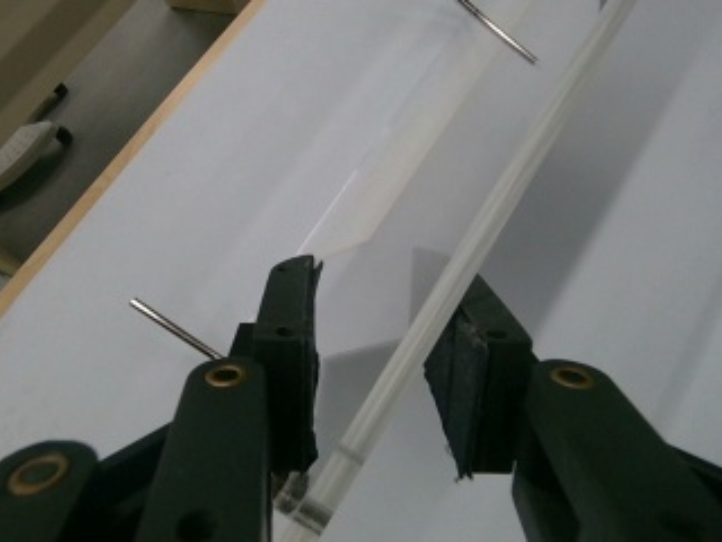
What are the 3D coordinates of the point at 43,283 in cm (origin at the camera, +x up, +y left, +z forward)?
(-1.1, 27.0, 39.4)

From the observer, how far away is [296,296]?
0.09 metres

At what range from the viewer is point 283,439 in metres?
0.08

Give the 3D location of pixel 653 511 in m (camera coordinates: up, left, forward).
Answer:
(-0.023, -0.028, 0.050)

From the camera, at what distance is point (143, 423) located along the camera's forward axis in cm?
29.7

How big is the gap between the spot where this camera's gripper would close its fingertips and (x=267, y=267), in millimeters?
221

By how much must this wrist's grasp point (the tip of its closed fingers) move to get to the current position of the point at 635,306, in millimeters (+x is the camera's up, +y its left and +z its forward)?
(-9, -130, 129)

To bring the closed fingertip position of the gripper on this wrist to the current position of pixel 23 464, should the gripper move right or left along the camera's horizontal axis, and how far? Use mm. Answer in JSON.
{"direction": "left", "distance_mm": 40}

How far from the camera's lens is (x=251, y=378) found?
0.07 m

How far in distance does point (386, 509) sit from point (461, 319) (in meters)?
0.18

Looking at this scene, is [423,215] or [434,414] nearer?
[434,414]

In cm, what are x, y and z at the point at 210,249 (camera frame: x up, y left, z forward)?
(1.6, 11.0, 35.0)

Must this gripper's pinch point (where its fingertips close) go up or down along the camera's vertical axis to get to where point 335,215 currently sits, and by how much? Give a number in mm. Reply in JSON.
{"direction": "up", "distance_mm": 44}

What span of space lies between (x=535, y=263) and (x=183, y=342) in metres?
0.22

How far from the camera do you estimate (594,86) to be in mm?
310

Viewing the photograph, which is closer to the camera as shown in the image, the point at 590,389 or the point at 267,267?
the point at 590,389

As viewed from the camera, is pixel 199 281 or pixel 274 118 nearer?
pixel 199 281

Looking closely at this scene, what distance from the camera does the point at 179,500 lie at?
0.161ft

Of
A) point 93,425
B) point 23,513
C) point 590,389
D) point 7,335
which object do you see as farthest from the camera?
point 7,335

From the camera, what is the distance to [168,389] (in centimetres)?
30.4

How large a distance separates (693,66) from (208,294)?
0.33 meters

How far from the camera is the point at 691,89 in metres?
0.29

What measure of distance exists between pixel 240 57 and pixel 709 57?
36.1cm

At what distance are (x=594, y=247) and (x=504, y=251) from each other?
44 mm

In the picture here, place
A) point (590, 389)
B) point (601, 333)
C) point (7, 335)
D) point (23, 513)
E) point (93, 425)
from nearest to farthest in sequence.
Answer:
point (23, 513) → point (590, 389) → point (601, 333) → point (93, 425) → point (7, 335)

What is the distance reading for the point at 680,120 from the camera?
28.1 centimetres

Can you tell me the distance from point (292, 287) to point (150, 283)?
298mm
